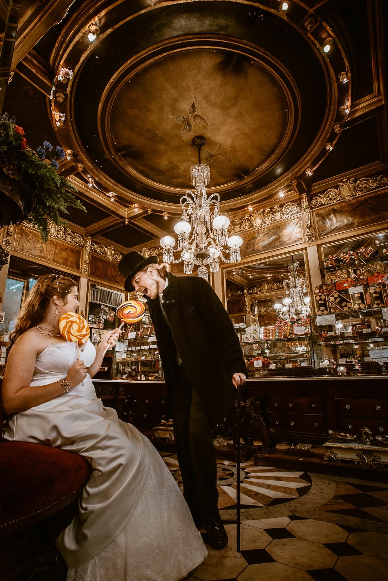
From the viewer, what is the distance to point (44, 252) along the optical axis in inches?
269

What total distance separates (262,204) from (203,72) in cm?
331

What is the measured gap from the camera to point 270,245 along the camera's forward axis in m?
6.87

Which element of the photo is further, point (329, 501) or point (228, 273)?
point (228, 273)

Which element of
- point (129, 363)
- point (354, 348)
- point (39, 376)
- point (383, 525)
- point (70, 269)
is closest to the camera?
point (39, 376)

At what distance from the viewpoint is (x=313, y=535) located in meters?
1.77

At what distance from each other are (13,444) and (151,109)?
515cm

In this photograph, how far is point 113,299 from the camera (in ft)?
28.0

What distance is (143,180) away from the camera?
6.28 m

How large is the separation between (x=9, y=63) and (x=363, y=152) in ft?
18.8

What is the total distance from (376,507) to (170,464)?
2087 mm

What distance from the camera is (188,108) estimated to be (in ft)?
16.1

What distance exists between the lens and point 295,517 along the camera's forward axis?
205 cm

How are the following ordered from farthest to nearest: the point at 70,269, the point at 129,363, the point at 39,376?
1. the point at 70,269
2. the point at 129,363
3. the point at 39,376

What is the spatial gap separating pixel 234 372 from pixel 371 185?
5808 millimetres

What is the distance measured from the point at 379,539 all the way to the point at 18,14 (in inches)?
216

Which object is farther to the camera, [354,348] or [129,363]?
[129,363]

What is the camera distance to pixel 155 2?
11.6 feet

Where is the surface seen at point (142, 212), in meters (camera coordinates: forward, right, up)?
(7.14, -1.25, 1.89)

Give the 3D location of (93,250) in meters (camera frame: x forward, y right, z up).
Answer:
(8.12, -2.78, 1.11)

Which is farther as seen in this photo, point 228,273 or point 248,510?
point 228,273

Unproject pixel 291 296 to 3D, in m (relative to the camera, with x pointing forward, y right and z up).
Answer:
(6.89, 2.22, -0.15)

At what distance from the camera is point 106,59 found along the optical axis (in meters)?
4.05
